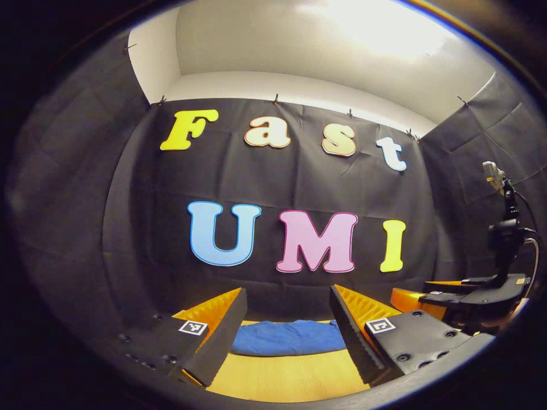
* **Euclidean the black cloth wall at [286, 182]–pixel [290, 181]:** 1.8 cm
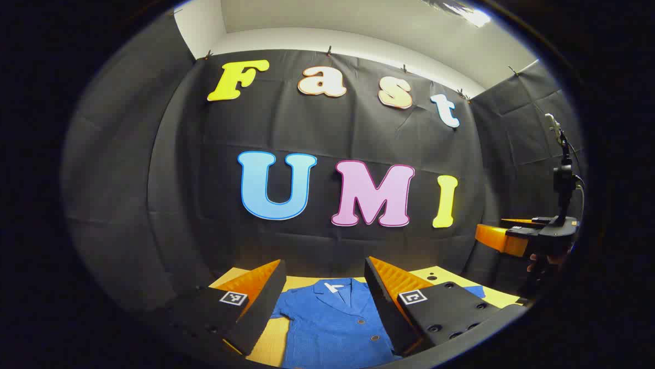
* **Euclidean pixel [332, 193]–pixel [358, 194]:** 10.9 cm
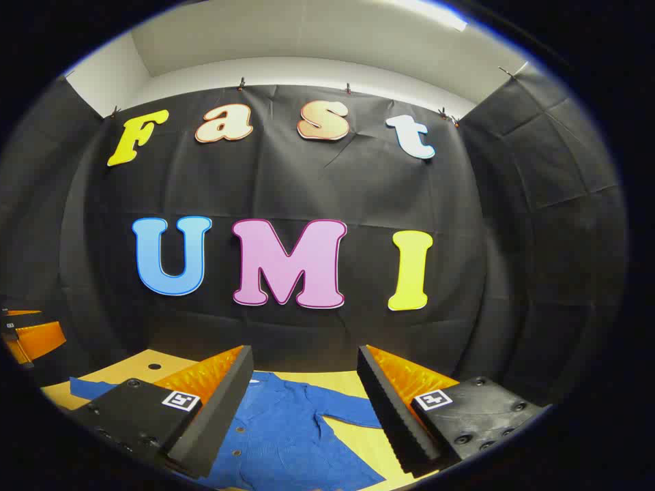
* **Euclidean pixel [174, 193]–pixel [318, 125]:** 61.6 cm
